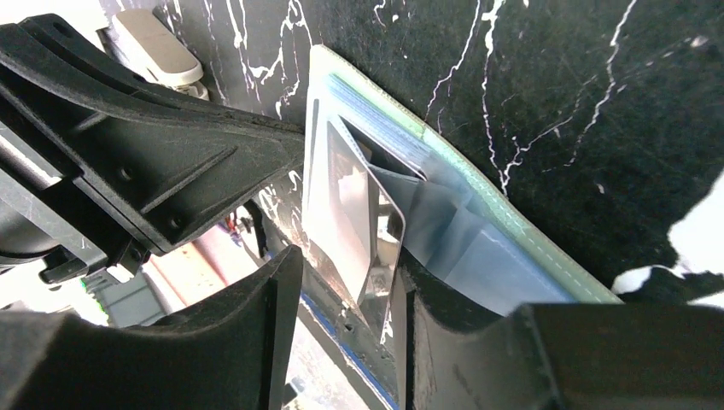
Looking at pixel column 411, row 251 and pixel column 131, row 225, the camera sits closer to pixel column 411, row 251.
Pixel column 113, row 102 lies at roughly 0.139m from the camera.
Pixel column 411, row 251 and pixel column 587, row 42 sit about 0.083m from each other.
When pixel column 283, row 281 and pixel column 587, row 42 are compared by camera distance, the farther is pixel column 283, row 281.
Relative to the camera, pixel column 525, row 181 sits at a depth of 0.102m.
